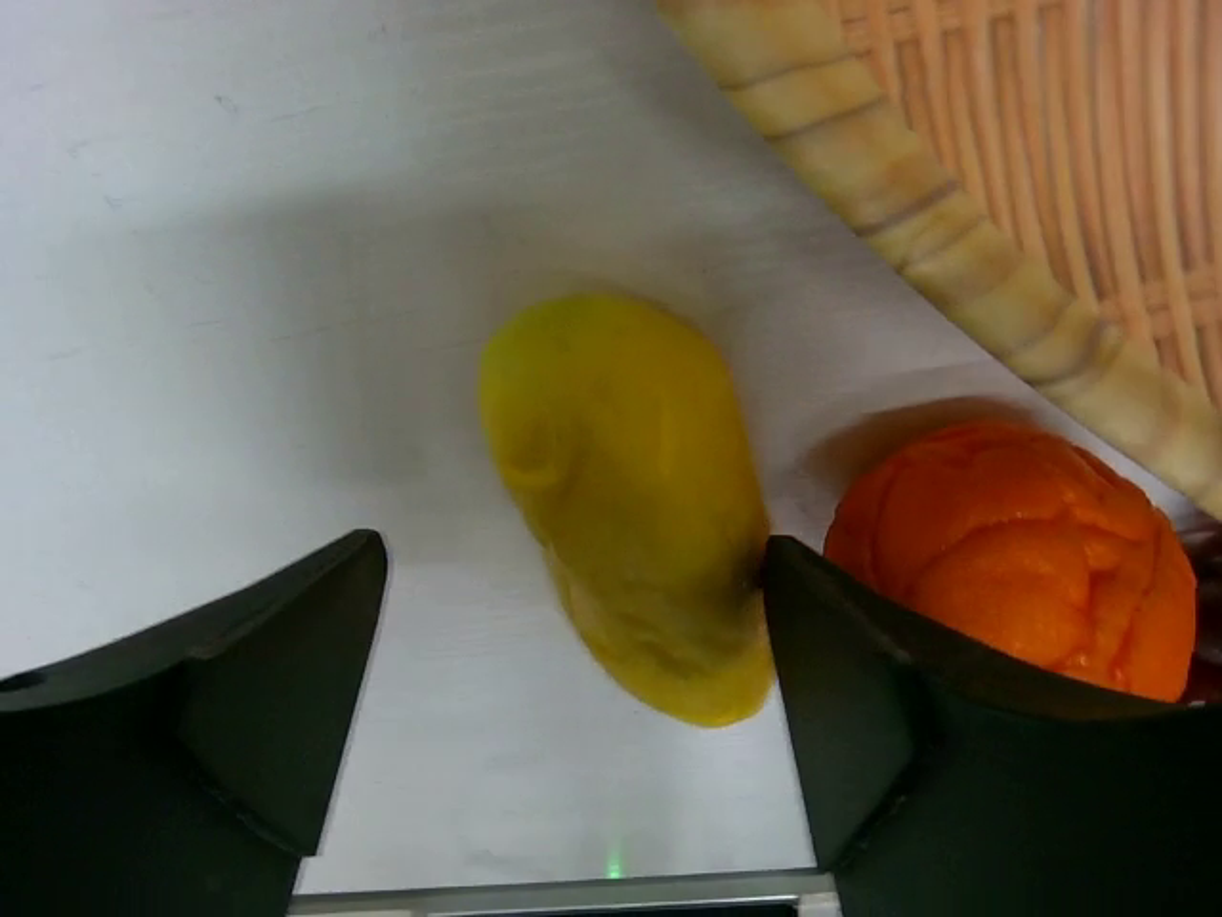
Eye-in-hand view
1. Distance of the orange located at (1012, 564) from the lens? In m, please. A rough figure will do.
0.13 meters.
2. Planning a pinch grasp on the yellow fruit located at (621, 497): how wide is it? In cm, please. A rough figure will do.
4 centimeters.
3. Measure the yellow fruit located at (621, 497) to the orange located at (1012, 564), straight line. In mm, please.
67 millimeters.
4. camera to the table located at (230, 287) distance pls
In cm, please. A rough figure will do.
14 centimeters.
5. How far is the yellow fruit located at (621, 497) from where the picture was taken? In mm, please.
128 millimeters.
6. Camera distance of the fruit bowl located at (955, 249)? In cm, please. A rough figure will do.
9 centimeters.
